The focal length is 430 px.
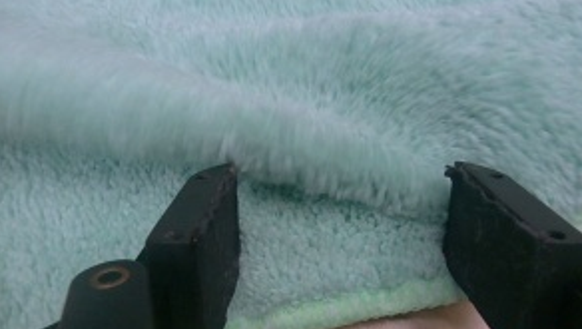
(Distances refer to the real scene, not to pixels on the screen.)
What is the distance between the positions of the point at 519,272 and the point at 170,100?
8.7 cm

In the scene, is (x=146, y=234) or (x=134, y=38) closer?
(x=146, y=234)

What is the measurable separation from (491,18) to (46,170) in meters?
0.132

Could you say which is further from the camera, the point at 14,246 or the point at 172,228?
the point at 14,246

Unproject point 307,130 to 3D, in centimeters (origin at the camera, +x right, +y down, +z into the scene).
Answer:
(0.4, -0.8, 10.3)

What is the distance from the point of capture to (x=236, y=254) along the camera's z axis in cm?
9.0

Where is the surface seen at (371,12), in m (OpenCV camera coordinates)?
(0.025, -0.047, 0.134)

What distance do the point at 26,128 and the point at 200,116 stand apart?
44mm

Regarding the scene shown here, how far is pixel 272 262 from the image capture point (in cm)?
9.6

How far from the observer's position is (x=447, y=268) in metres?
0.092

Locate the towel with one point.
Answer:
[333,60]

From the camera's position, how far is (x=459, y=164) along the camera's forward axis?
91mm

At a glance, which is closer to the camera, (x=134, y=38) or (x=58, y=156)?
(x=58, y=156)

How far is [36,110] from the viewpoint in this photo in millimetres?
109

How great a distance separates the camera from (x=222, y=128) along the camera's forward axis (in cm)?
10.6

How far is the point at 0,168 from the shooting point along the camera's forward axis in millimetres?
116

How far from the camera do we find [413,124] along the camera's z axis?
0.357ft

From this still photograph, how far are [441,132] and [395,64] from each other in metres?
0.024
